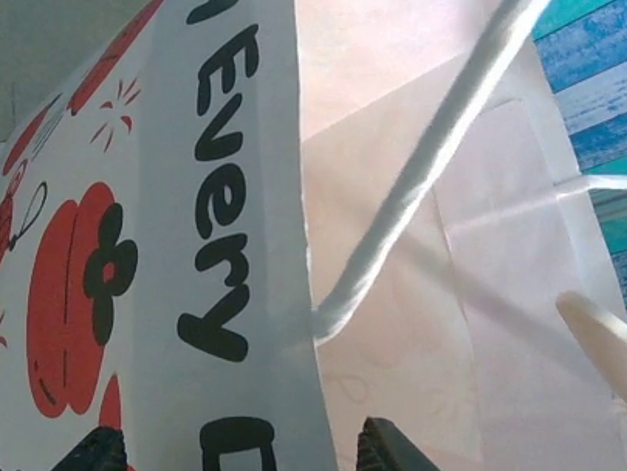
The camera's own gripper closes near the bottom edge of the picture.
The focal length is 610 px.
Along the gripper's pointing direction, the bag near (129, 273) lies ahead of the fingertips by 1.8 inches.
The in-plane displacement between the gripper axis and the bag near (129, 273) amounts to 1.0 inches to the left and 0.3 inches up.
